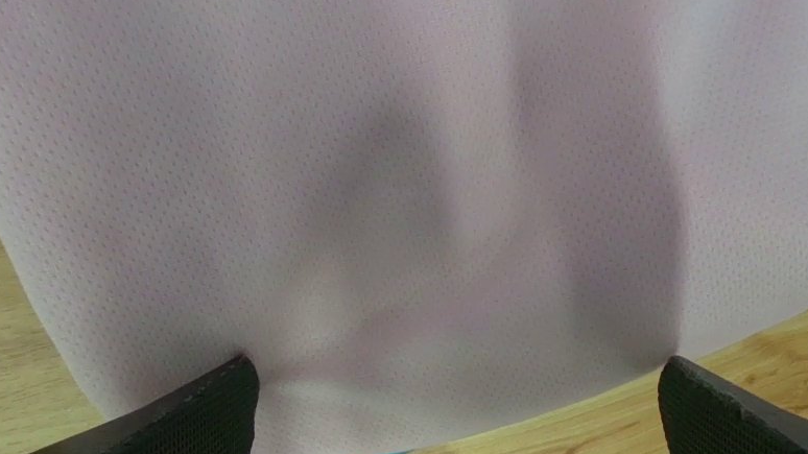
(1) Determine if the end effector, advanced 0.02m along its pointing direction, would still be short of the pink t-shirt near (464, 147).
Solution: Yes
